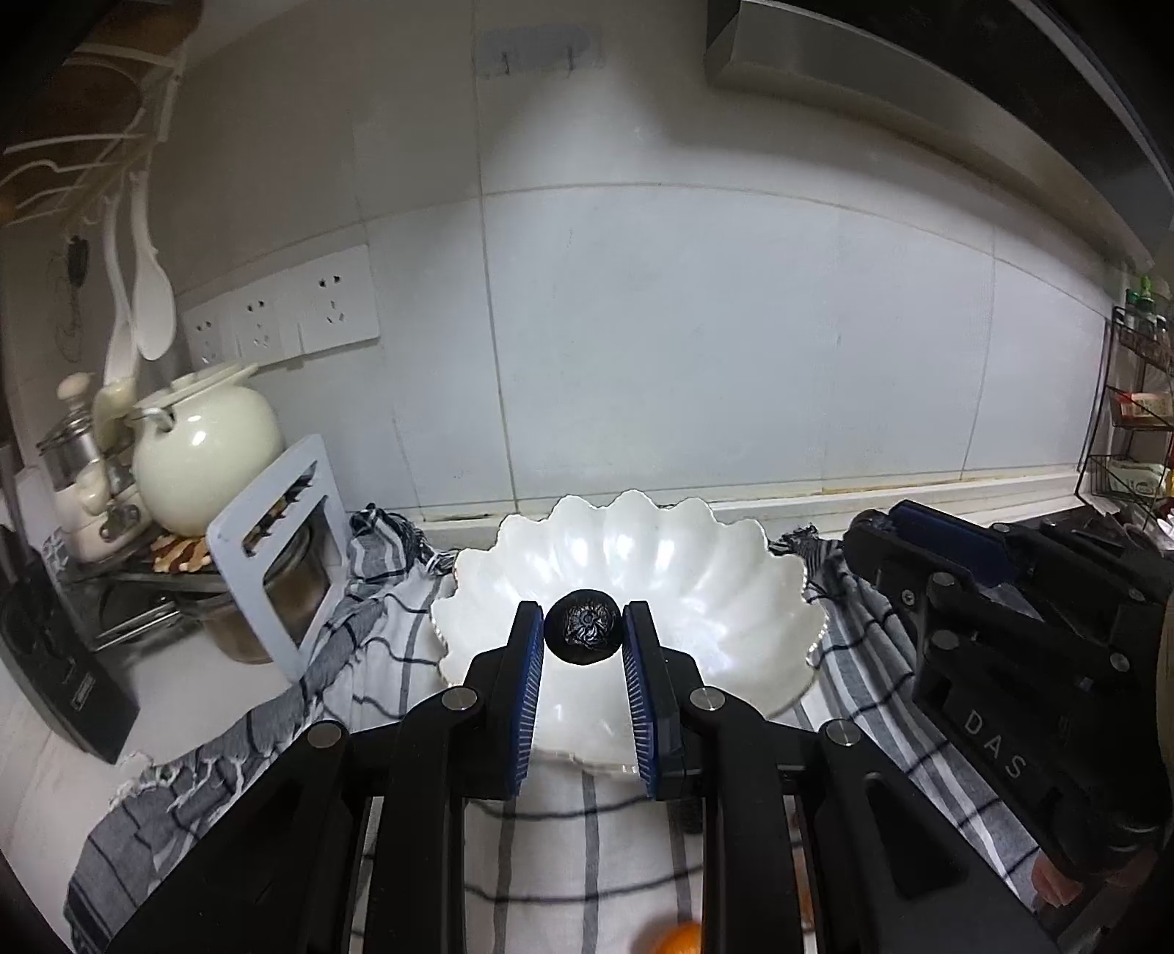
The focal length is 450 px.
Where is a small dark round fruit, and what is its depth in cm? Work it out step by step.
Pixel: (585, 627)
Edge pixels: (583, 589), (583, 664)
Size in the image = 664 - 589 = 75 px
Physical size ~ 2.2 cm
Depth = focal length * physical size / size in the image = 450 * 2.2 / 75 = 13.2 cm
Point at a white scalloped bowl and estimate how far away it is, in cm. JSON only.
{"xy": [727, 604], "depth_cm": 37.1}
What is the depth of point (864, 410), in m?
0.418
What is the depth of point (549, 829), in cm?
22.2
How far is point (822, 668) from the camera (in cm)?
30.6
